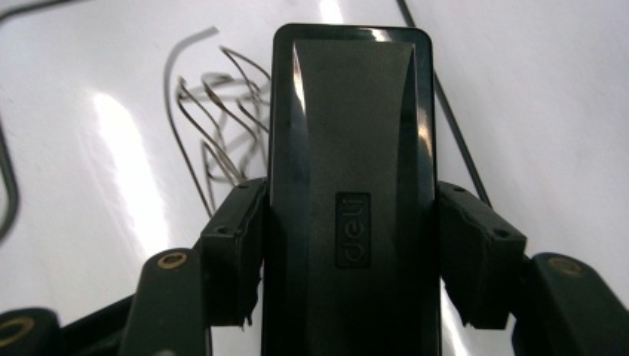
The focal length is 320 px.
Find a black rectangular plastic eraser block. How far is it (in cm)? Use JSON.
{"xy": [352, 245], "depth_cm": 7.8}
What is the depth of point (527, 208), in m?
0.133
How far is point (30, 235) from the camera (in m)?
0.110
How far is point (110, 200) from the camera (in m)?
0.114
